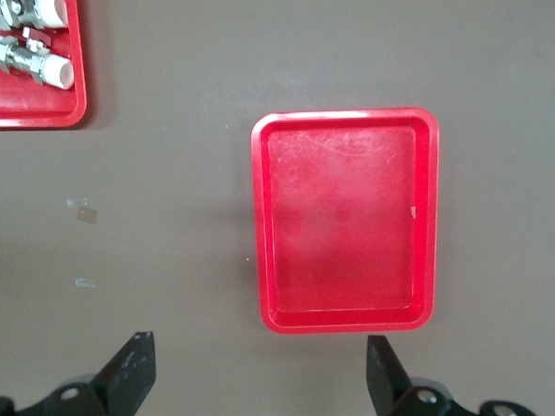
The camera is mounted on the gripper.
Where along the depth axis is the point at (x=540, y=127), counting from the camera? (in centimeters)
Approximately 51.7 cm
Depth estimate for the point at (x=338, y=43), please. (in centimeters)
Approximately 51.1 cm
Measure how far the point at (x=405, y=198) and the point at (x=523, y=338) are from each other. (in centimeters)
Approximately 31.1 cm
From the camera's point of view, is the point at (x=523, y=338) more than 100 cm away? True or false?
False
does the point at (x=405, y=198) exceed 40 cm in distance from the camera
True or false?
True
